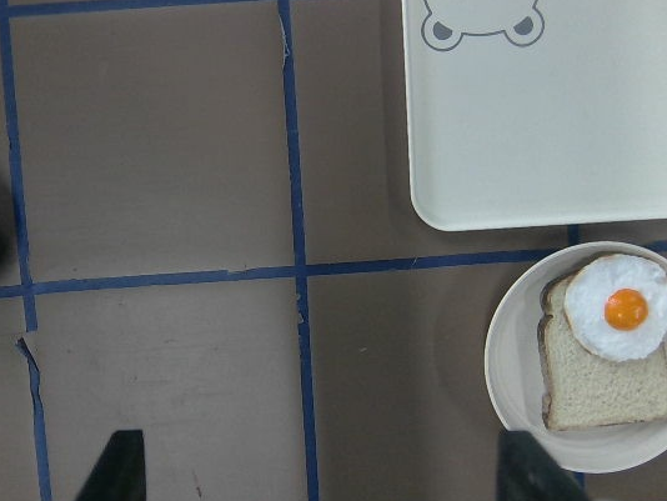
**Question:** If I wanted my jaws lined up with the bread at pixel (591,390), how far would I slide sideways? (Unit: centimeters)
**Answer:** Right 25.6 centimeters.

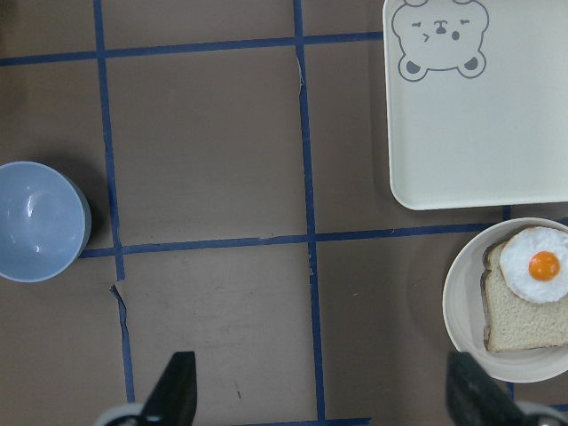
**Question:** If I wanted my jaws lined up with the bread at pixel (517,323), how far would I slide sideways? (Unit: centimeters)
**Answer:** Right 26.0 centimeters.

